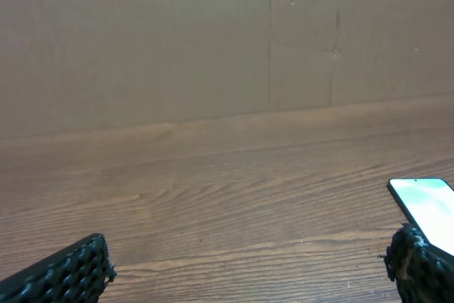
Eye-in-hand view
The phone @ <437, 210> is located 32.7 centimetres from the end effector's fingertips.
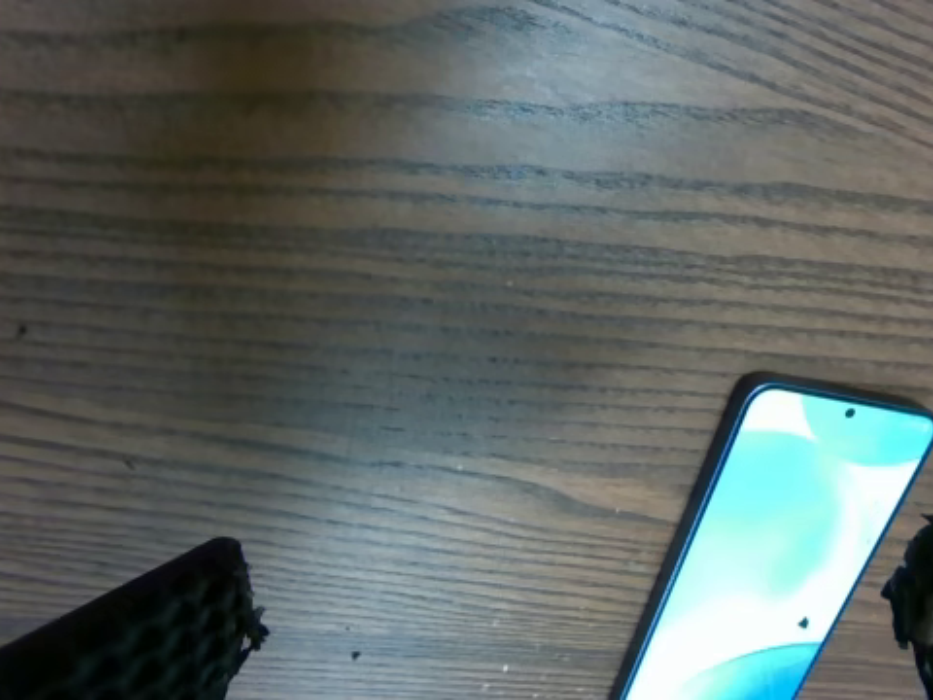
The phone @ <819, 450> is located 13.9 centimetres from the end effector's fingertips.
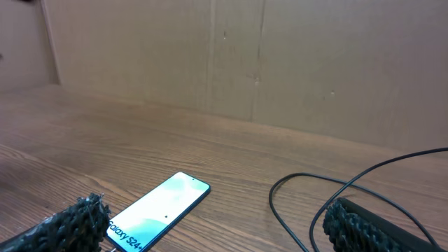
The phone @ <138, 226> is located 25.7 centimetres from the end effector's fingertips.
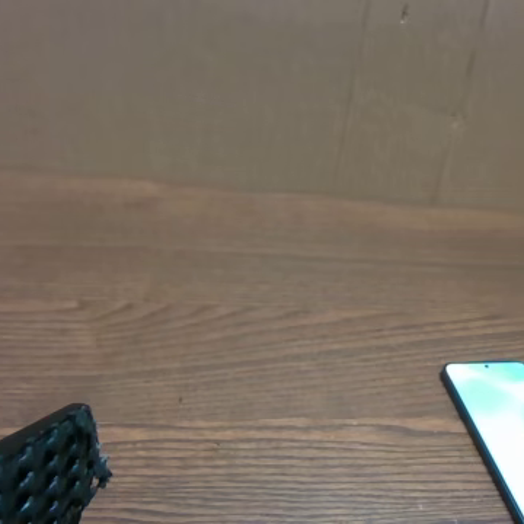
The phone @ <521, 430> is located 27.3 centimetres from the end effector's fingertips.
